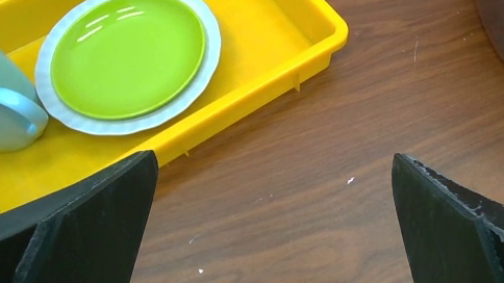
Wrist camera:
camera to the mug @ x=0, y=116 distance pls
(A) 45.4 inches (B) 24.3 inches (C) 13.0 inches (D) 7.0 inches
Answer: C
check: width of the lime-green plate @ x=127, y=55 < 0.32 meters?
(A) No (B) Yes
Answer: B
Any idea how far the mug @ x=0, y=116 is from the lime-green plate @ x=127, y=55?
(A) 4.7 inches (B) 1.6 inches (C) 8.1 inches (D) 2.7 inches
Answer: A
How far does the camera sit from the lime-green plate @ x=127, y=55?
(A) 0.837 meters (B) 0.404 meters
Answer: B
